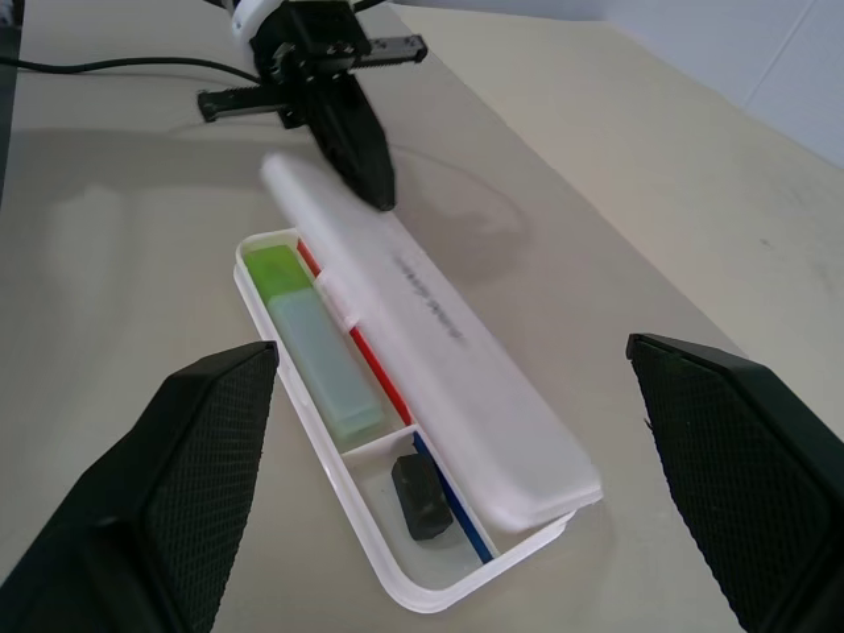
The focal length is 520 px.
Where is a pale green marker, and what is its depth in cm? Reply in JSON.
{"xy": [344, 396], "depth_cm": 22.6}
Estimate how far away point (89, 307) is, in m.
0.248
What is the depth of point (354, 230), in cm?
26.8
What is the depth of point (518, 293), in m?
0.312
